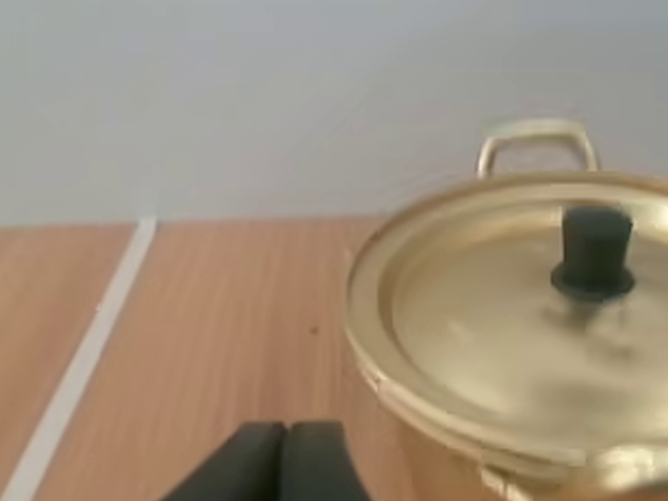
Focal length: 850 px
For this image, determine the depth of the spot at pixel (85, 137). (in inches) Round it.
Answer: Around 19 inches.
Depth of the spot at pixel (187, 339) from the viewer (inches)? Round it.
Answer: Maybe 16 inches.
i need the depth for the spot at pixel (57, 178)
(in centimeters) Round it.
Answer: 50 centimeters from the camera.
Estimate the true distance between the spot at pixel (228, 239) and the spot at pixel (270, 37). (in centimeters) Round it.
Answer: Estimated: 12 centimeters.
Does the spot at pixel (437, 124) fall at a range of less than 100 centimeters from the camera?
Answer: yes
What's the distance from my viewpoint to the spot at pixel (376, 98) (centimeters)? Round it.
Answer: 47 centimeters from the camera.
